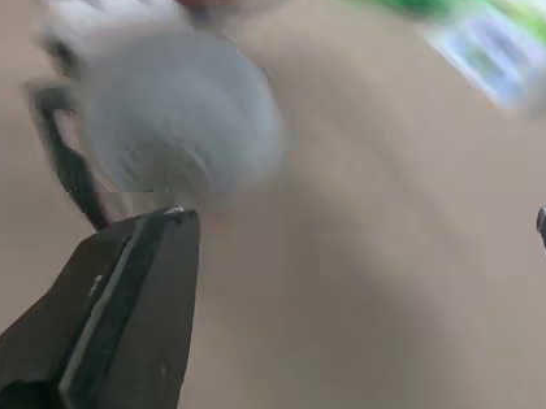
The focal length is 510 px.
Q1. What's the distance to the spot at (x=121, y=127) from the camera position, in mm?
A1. 168 millimetres

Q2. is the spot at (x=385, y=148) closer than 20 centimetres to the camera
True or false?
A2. false

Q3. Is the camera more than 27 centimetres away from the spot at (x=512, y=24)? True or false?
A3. true

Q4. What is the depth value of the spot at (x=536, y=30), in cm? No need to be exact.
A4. 55 centimetres

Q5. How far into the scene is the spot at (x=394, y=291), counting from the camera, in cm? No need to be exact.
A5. 29 centimetres

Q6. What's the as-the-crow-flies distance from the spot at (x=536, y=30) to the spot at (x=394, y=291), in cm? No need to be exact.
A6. 43 centimetres

